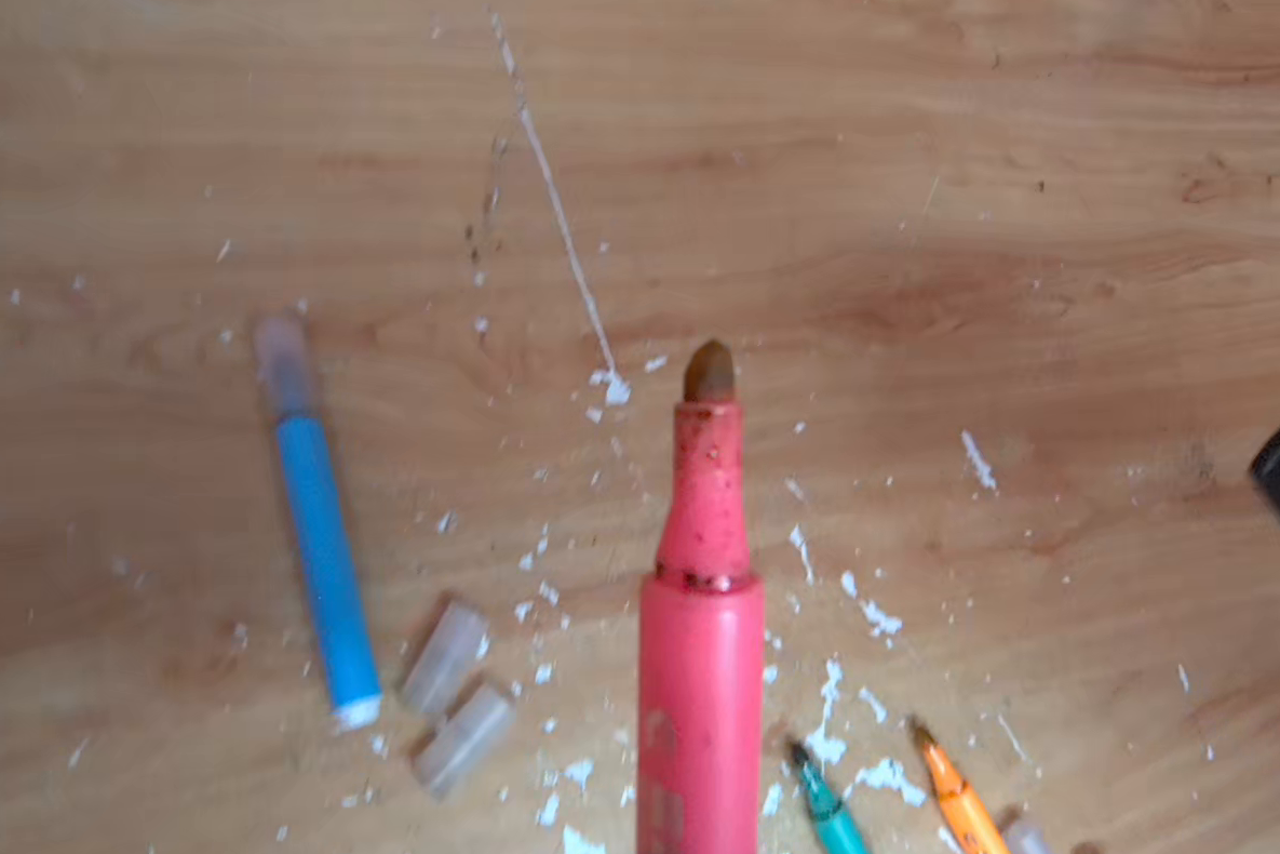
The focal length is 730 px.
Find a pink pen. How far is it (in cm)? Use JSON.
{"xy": [702, 596], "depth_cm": 8.0}
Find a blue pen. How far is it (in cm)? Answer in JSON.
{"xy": [278, 339], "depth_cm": 26.1}
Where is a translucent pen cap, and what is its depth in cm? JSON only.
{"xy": [472, 731], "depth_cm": 24.8}
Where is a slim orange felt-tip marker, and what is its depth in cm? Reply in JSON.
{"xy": [961, 803], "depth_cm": 28.9}
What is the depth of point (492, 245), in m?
0.298
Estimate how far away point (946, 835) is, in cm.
29.7
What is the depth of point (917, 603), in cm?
31.7
